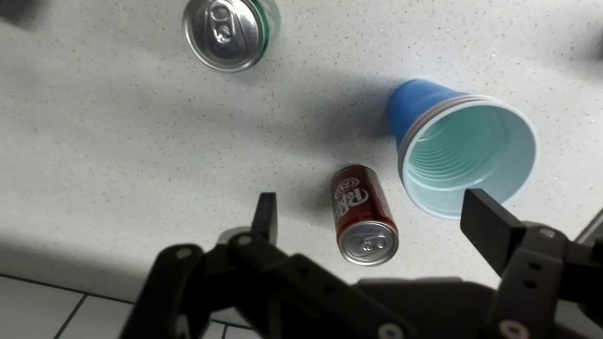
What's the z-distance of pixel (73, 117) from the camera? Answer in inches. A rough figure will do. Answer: Close to 15 inches.
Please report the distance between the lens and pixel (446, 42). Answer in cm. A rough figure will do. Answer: 33 centimeters, roughly.
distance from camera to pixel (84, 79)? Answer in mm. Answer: Approximately 359 millimeters.
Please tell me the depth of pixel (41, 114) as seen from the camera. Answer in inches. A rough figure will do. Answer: About 15 inches.
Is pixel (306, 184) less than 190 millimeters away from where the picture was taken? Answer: nope
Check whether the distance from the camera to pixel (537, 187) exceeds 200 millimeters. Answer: yep
